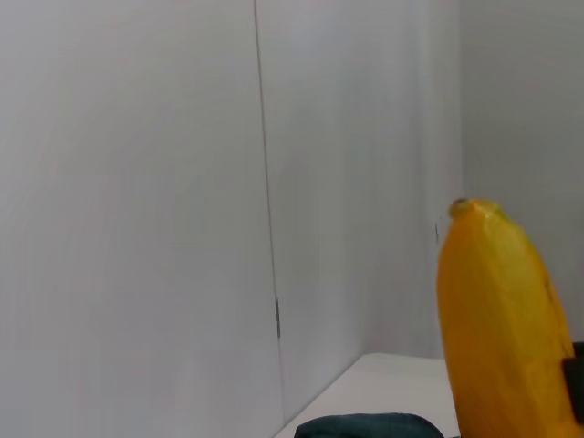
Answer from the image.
- Where along the depth axis is the surface at (24, 401), counting from the camera (inches)? Return JSON.
- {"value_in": 13.2}
- What depth does the camera see the surface at (309, 299) at (inches)? Return JSON.
- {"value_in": 26.9}
- What distance separates the surface at (101, 291) from the camera (inches)? Return JSON.
- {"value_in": 15.3}
- How much further from the camera does the surface at (564, 46) appear to be than the surface at (145, 296) (inches)? Return JSON.
- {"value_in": 39.4}
- Compute the depth of the surface at (375, 226) in camera coordinates. Give it in inches. Return JSON.
- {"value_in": 35.4}
